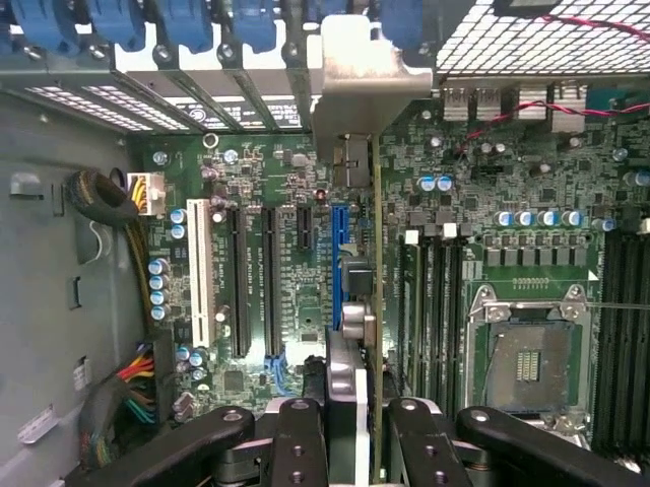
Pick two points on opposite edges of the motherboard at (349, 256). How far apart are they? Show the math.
Real size ≈ 27.3 cm
Edges: (150, 251), (603, 264)
Size in the image = √((603 − 150)² + (264 − 251)²) = 453 px
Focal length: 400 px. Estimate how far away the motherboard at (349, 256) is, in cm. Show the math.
Distance = focal length × real size ÷ size in the image = 400 × 27.3 ÷ 453 = 24.1 cm
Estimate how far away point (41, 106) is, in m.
0.160
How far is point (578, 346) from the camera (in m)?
0.244
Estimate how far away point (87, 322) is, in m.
0.192
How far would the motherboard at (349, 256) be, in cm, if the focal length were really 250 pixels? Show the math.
Distance = focal length × real size ÷ size in the image = 250 × 27.3 ÷ 453 = 15.1 cm
